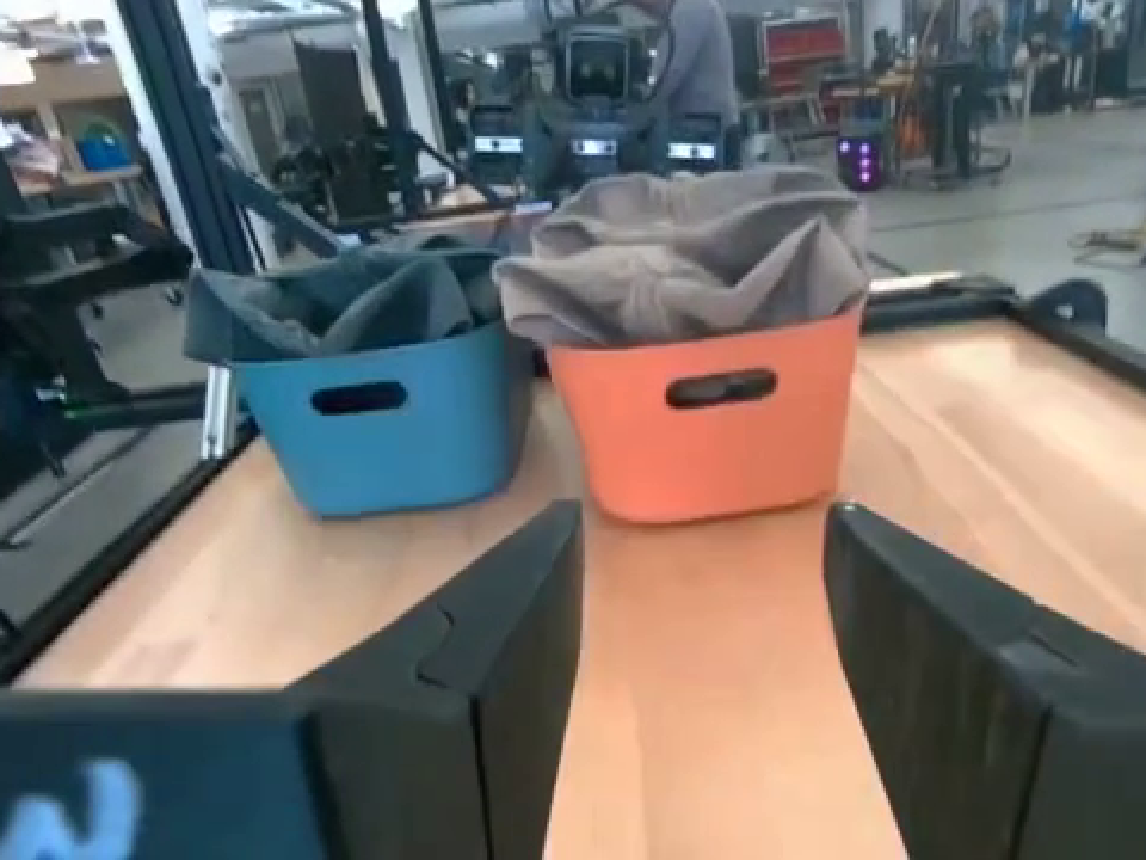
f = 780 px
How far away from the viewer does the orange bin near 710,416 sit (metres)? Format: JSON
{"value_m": 0.44}

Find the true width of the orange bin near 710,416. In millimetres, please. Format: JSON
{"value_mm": 156}

